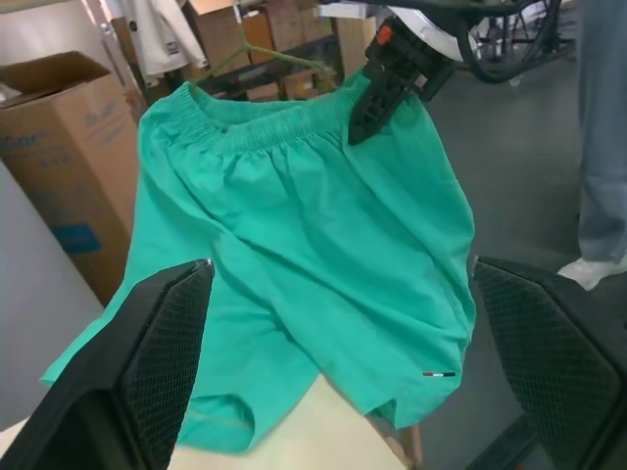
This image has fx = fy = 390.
i need the depth for the point at column 229, row 434
Reply in plain English. Answer: It's roughly 28.3 centimetres from the lens.
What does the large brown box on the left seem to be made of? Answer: Cardboard
What's the depth of the point at column 542, row 284 in this frame? Reply in plain English. Answer: Roughly 7.8 centimetres.
I need to know: is the shorts at column 313, row 246 over 18 centimetres from the camera? Reply YES or NO. Answer: YES
please estimate depth for the point at column 180, row 372
Reply in plain English. Answer: I'd say 8.0 centimetres.
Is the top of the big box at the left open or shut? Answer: The top of the box is open.
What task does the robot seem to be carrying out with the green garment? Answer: Holding up or handling a pair of shorts
